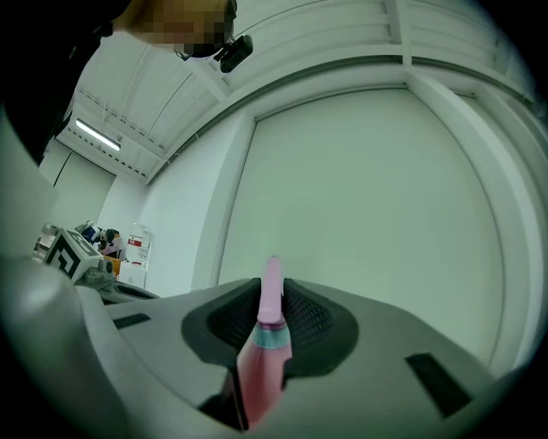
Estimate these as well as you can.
Between point [349, 273] and point [210, 105], the object deeper in the scene is point [210, 105].
Of point [217, 167] and point [245, 131], the camera is closer to point [217, 167].
Measured from the camera, point [300, 99] sits behind point [217, 269] by 221mm.
